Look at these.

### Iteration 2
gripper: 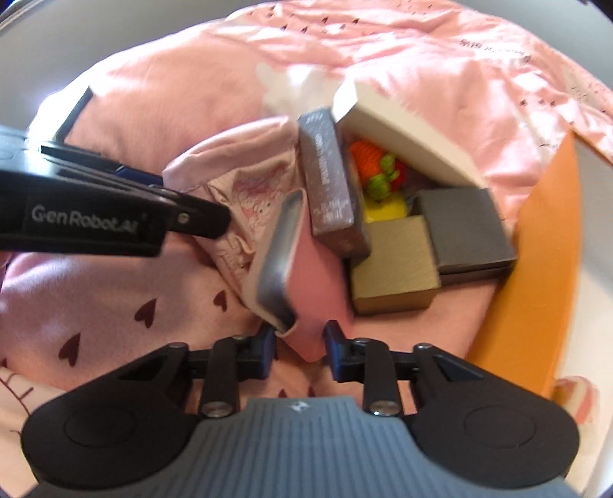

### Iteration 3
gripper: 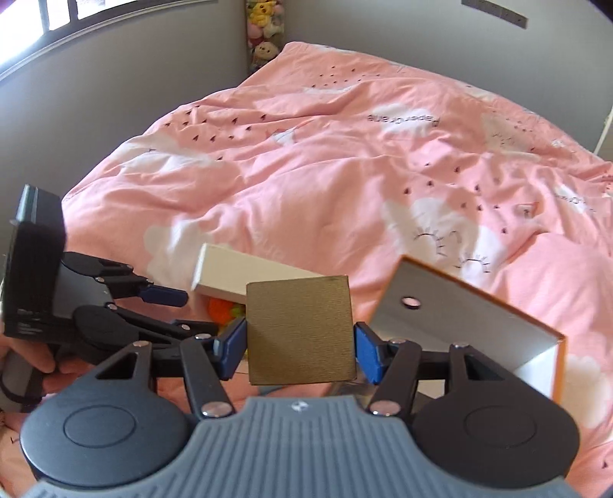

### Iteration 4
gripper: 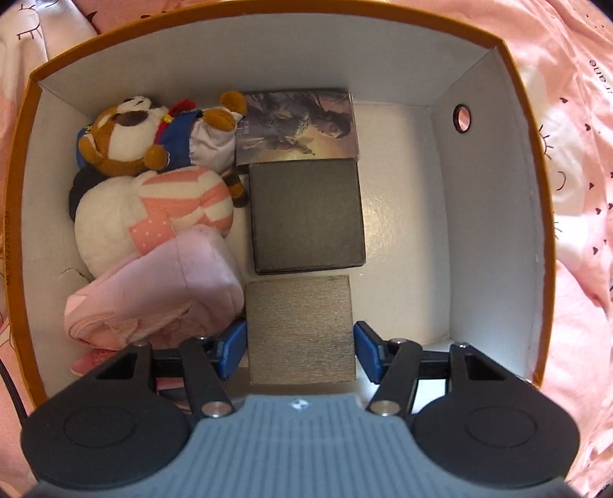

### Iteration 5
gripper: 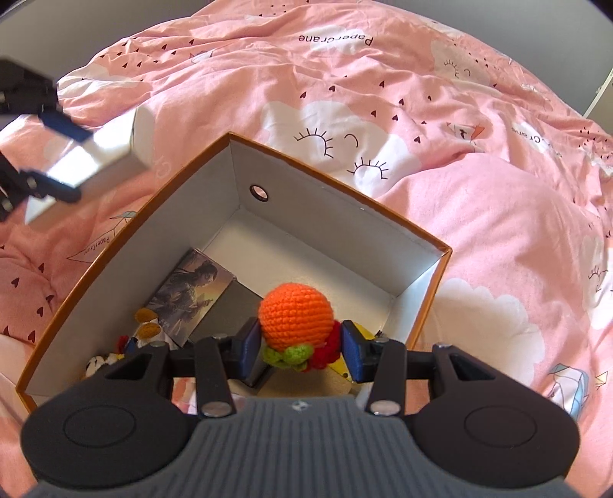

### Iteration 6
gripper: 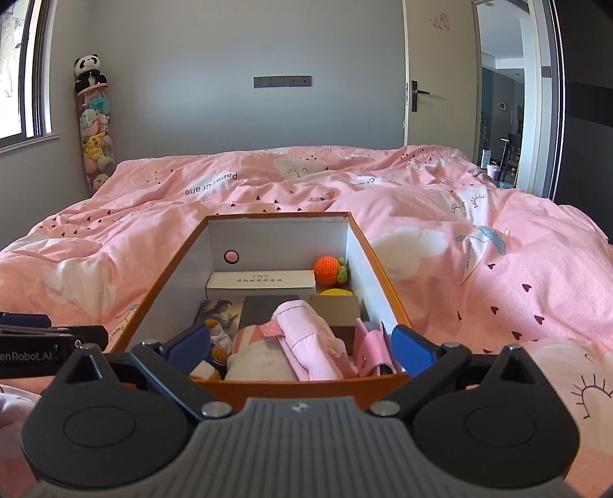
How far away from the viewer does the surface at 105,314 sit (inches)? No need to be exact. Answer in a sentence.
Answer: The scene depth at the surface at 105,314 is 13 in.
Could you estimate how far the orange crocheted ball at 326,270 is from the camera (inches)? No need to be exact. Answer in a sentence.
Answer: The distance from the camera to the orange crocheted ball at 326,270 comes out to 16 in.
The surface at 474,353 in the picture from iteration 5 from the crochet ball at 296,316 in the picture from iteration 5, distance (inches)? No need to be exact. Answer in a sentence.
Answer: The direct distance between the surface at 474,353 in the picture from iteration 5 and the crochet ball at 296,316 in the picture from iteration 5 works out to 7 in.
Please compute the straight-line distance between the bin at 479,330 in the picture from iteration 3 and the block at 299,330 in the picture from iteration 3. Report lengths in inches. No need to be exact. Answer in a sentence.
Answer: A straight line from the bin at 479,330 in the picture from iteration 3 to the block at 299,330 in the picture from iteration 3 would be 9 in long.
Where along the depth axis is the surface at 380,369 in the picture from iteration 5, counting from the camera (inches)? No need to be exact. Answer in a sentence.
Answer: The range from the camera to the surface at 380,369 in the picture from iteration 5 is 3 in.
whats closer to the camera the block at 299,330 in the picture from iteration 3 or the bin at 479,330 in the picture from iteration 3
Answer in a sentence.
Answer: The block at 299,330 in the picture from iteration 3 and the bin at 479,330 in the picture from iteration 3 differ in depth, and the closer of them is the block.
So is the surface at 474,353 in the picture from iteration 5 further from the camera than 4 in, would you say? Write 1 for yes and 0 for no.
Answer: 1
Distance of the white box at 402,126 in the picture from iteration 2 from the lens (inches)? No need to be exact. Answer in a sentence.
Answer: The white box at 402,126 in the picture from iteration 2 lies at roughly 7 in from the camera.
